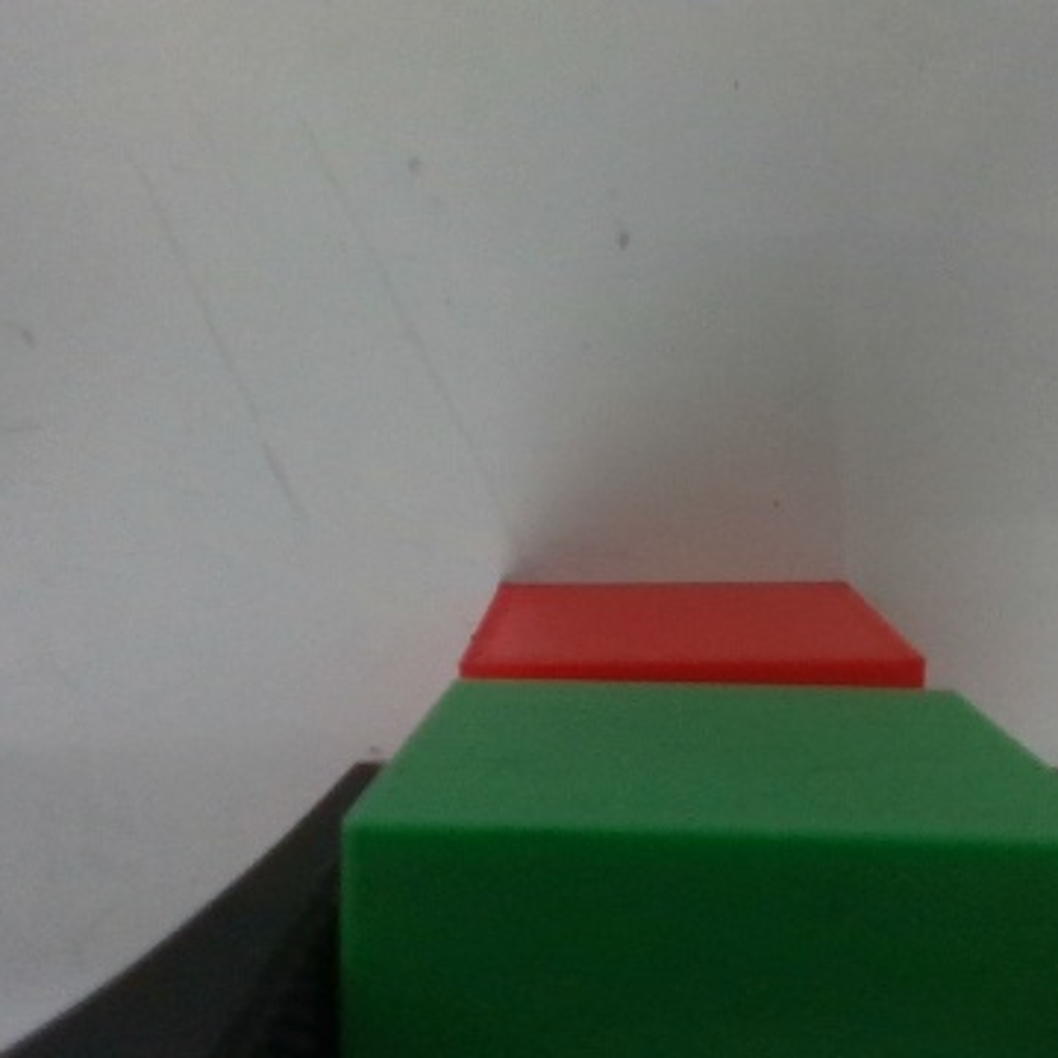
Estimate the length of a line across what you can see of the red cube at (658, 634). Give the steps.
Actual size ≈ 5.7 cm
Edge pixels: (474, 634), (900, 634)
Size in pixels = 900 - 474 = 426 px
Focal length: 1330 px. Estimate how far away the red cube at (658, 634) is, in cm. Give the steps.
Depth = focal length × actual size / size in pixels = 1330 × 5.7 / 426 = 17.8 cm
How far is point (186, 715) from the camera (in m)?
0.188
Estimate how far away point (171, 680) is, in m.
0.187
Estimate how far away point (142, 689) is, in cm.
18.7
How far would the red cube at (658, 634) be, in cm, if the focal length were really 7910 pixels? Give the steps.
Depth = focal length × actual size / size in pixels = 7910 × 5.7 / 426 = 105.8 cm
